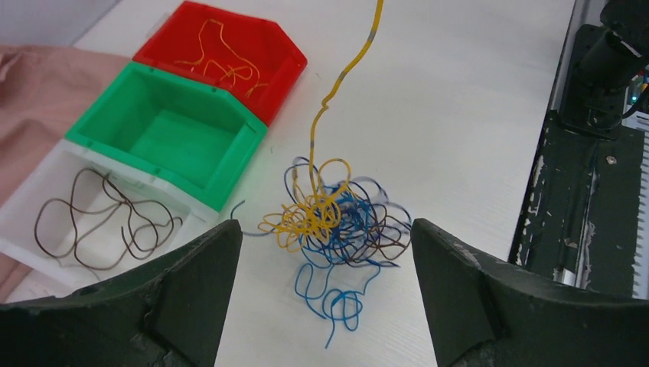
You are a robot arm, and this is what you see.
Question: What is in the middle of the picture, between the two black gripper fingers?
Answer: It is a tangled pile of yellow, blue and dark strings.

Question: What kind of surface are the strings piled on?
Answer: A white tabletop

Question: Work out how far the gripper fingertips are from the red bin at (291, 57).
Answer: 35 cm.

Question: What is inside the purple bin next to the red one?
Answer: That bin is green, not purple, and it's empty.

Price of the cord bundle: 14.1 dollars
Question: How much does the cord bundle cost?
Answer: 14.1 dollars

